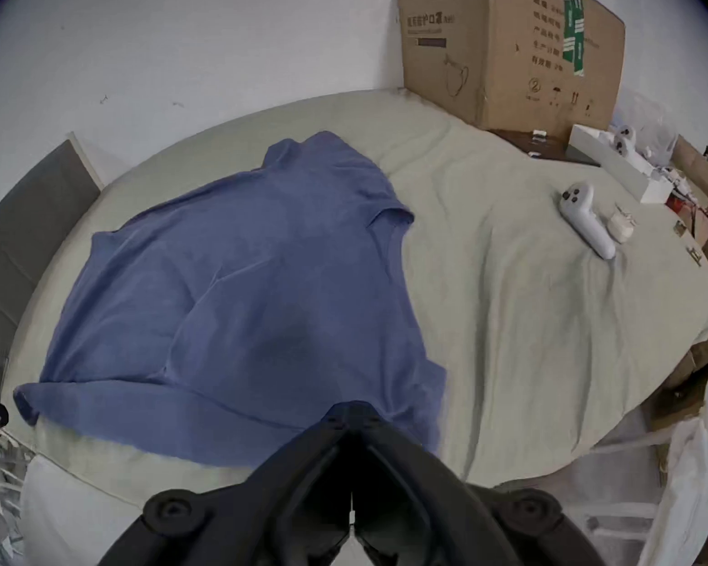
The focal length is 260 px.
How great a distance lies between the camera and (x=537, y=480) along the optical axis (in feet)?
0.368

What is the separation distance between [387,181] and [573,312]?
27.4cm

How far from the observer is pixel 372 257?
250mm

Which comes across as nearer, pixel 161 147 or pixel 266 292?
pixel 266 292

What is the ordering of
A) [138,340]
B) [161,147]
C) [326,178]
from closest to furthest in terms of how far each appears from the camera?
1. [138,340]
2. [326,178]
3. [161,147]

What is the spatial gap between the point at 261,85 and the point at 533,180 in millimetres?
991

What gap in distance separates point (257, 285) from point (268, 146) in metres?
0.425

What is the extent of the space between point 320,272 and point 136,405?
22.5cm

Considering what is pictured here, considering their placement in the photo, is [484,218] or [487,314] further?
[484,218]

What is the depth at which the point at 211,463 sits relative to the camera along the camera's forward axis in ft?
0.476

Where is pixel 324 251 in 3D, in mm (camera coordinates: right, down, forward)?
(-30, -32, 261)

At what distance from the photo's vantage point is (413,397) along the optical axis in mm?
164

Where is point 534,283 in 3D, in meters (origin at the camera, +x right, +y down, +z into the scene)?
(0.178, -0.002, 0.215)

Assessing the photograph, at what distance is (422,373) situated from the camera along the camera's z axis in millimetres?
174

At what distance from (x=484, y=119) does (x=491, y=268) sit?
1.574ft

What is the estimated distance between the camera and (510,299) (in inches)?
8.15

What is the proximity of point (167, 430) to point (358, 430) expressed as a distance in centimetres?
19.1

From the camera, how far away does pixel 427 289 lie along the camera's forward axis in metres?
0.225

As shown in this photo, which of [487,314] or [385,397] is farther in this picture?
[487,314]

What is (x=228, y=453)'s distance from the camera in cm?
15.0

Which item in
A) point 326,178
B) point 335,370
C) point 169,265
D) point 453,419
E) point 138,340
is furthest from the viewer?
point 326,178

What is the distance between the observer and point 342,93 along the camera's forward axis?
0.822 m

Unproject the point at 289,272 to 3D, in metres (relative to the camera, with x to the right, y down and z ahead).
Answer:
(-0.063, -0.011, 0.245)
